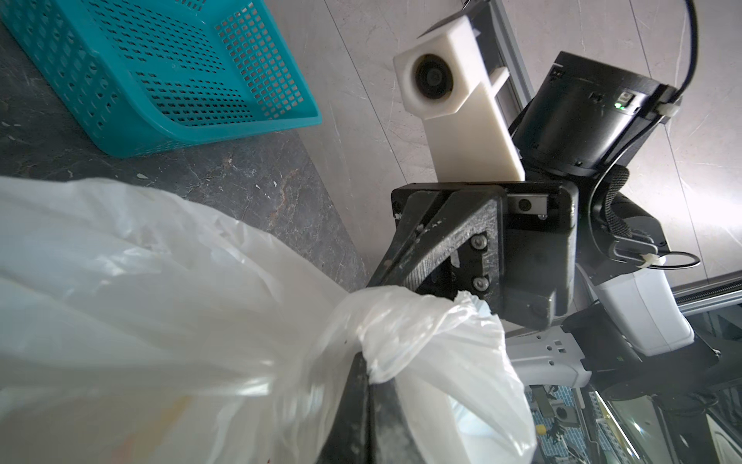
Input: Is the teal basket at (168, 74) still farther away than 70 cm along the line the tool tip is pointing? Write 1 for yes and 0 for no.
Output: 0
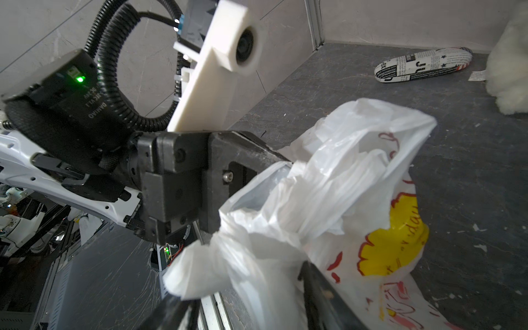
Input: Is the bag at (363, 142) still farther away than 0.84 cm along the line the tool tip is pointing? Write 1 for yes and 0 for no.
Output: 1
